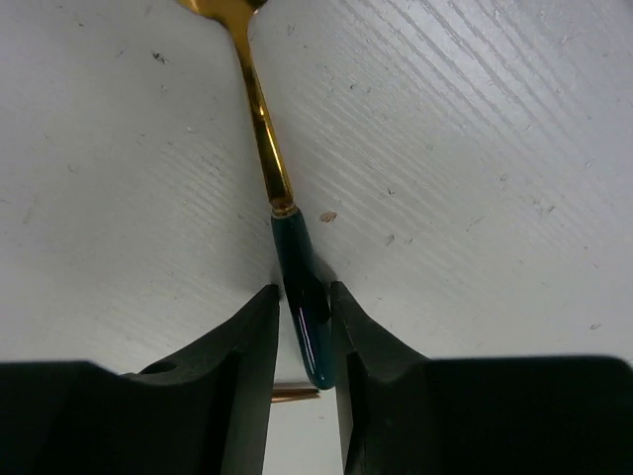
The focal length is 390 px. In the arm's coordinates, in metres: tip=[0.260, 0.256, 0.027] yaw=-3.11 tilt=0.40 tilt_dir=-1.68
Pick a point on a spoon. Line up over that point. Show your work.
Spoon: pixel (295, 254)
Spot straight below the gripper: (304, 291)
Gap right in the picture ~ -0.002 m
Gap up in the picture ~ 0.019 m
Picture right, in the arm's axes = (cos(yaw), sin(yaw)) = (cos(-3.11), sin(-3.11)) = (-1.000, -0.032)
Picture up, in the arm's axes = (-sin(yaw), cos(yaw)) = (0.032, -1.000)
Move = gap right * picture right + gap up * picture up = -0.002 * (-1.000, -0.032) + 0.019 * (0.032, -1.000) = (0.003, -0.019) m
New position = tip + move = (0.260, 0.256) + (0.003, -0.019) = (0.263, 0.237) m
Length of the move = sqrt(0.003**2 + (-0.019)**2) = 0.019 m
Already lined up (within 0.02 m)? 0.019 < 0.02, so yes
